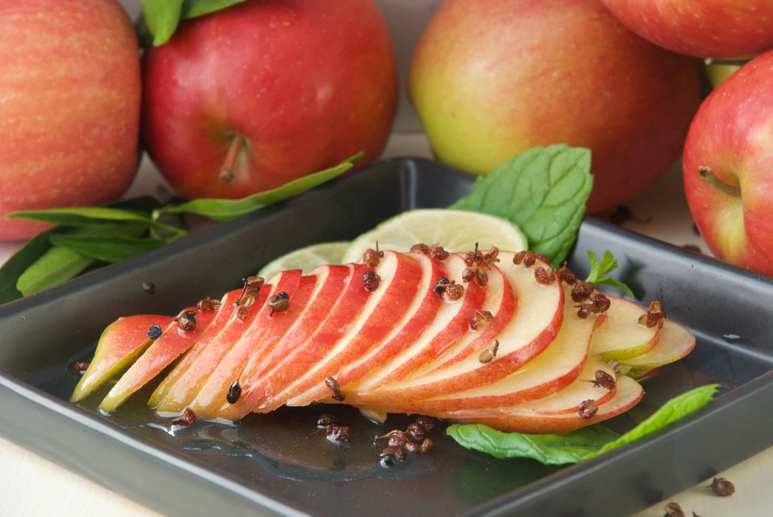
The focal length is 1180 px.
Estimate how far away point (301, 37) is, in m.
0.34
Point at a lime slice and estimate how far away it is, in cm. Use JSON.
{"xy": [439, 232], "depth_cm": 33.0}
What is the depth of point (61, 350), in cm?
29.2
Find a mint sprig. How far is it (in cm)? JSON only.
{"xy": [578, 437], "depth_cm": 25.7}
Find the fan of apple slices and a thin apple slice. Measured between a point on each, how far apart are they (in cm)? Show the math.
Fan of apple slices: pixel (400, 342), depth ≈ 26.0 cm
Thin apple slice: pixel (509, 338), depth ≈ 26.0 cm
Gap in the image plane ≈ 2.4 cm
Depth gap = 26.0 - 26.0 = 0.0 cm
Distance = sqrt(gap in the image plane^2 + depth gap^2) = sqrt(2.4^2 + 0.0^2) = 2.4 cm
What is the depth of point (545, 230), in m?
0.32
